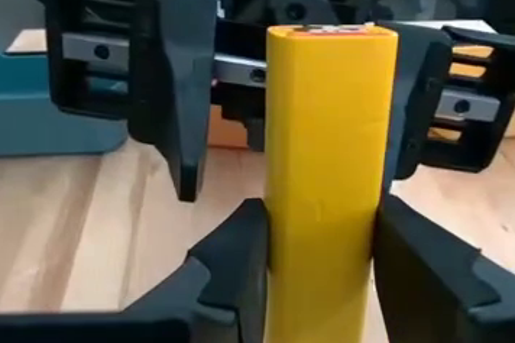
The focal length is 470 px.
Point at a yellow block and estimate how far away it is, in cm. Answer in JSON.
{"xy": [323, 193], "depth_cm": 9.4}
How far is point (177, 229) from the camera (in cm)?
40.1
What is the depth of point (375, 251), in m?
0.09
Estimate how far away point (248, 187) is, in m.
0.45
